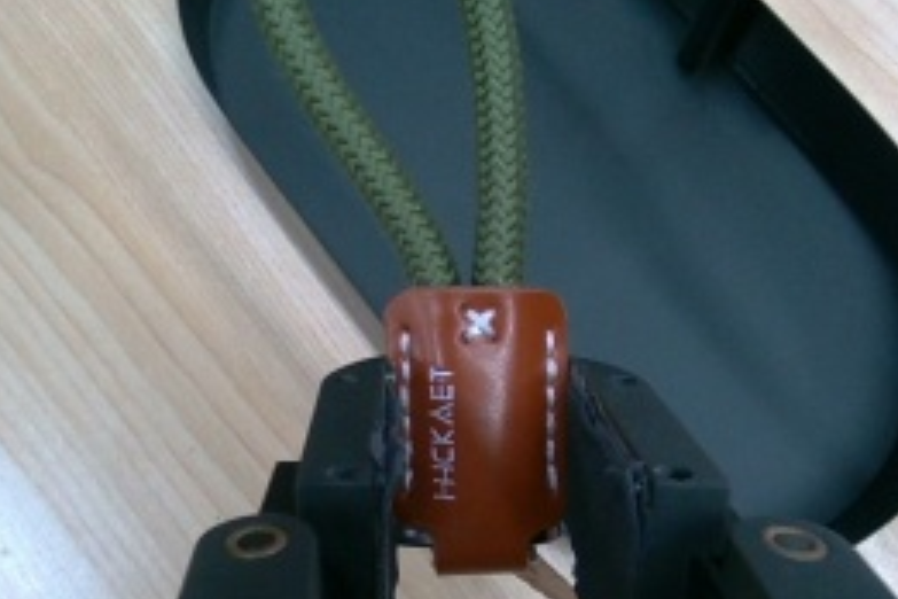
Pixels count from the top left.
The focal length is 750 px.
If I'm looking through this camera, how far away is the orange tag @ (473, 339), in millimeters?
approximately 84 mm
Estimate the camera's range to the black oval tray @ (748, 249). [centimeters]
approximately 24.6 cm
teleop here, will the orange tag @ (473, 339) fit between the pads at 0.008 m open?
no
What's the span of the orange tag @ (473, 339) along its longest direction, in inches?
approximately 1.3 in
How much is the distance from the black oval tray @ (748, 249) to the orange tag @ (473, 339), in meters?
approximately 0.196 m
